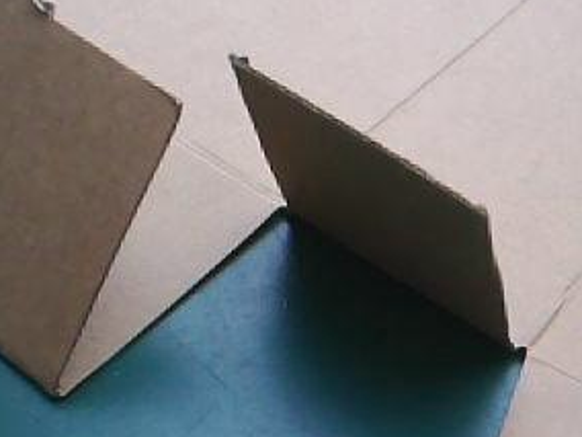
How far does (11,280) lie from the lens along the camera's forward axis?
0.32 metres

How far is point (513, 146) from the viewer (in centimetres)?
37.9

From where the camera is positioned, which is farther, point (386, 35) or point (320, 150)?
point (386, 35)

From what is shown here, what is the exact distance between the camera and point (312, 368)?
0.32 metres

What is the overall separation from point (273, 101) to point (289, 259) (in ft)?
0.20

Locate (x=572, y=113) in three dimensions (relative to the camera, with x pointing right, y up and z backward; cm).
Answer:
(10.9, 4.1, -39.0)

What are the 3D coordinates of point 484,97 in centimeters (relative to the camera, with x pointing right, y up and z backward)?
(7.6, 4.8, -39.7)

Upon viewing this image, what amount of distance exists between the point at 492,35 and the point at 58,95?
19.1 cm

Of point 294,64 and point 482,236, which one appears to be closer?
point 482,236

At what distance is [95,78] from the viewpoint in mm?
311

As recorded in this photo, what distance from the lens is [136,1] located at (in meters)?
0.44

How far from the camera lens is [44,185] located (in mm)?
318

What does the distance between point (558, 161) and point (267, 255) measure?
0.12 metres

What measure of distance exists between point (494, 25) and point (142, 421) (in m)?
0.23

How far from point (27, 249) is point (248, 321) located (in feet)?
0.24

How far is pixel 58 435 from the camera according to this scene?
300 mm

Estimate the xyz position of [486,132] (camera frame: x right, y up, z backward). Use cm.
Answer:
(7.5, 3.3, -38.4)

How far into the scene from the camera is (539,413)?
30.4 cm

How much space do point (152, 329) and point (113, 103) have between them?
72mm

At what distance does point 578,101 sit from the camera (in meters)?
0.40
